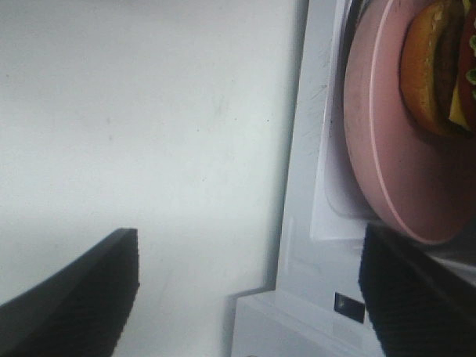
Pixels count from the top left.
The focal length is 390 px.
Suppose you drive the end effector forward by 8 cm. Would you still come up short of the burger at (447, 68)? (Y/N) Y.
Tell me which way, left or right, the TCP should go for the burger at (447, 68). right
